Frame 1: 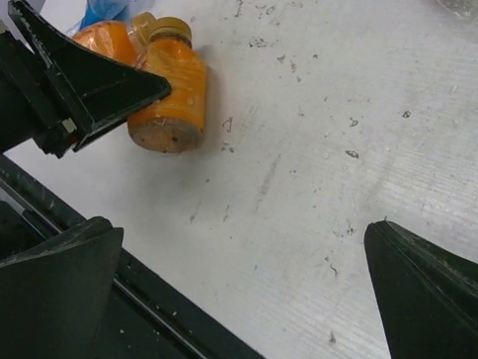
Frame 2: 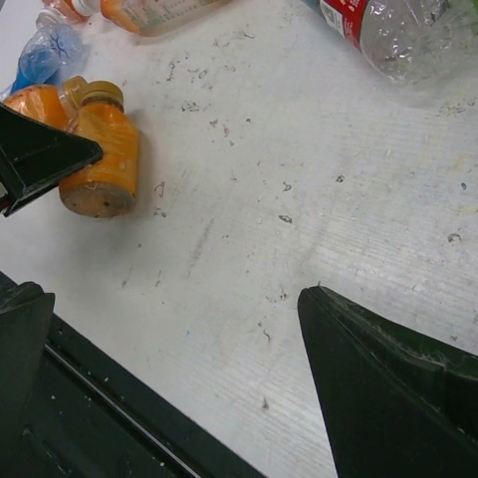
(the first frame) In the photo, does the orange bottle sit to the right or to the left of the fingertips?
Left.
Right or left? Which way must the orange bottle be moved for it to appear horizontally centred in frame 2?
Right.
